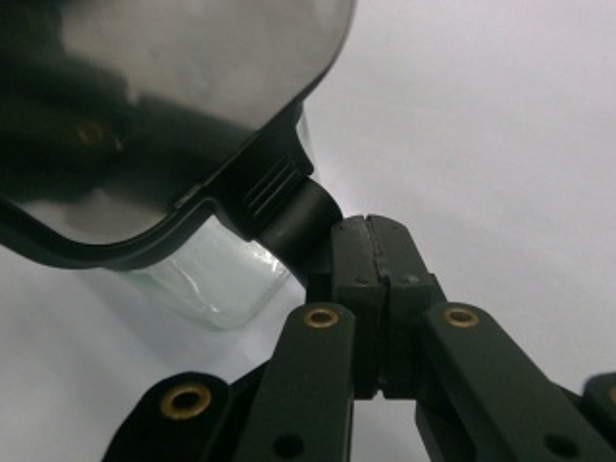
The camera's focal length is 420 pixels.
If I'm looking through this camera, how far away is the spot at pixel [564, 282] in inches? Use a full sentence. The range from the camera to the spot at pixel [564, 282] is 5.3 inches.
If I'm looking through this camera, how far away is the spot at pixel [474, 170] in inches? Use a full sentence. The range from the camera to the spot at pixel [474, 170] is 6.3 inches.
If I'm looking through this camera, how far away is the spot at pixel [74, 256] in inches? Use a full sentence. The range from the camera to the spot at pixel [74, 256] is 2.6 inches.
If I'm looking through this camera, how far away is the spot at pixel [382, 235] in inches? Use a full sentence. The range from the camera to the spot at pixel [382, 235] is 3.8 inches.
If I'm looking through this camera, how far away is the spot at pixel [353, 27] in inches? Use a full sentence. The range from the camera to the spot at pixel [353, 27] is 8.2 inches.
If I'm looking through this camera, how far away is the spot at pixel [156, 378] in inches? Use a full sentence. The range from the camera to the spot at pixel [156, 378] is 6.2 inches.
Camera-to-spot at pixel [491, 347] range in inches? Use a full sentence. The spot at pixel [491, 347] has a depth from the camera of 2.4 inches.
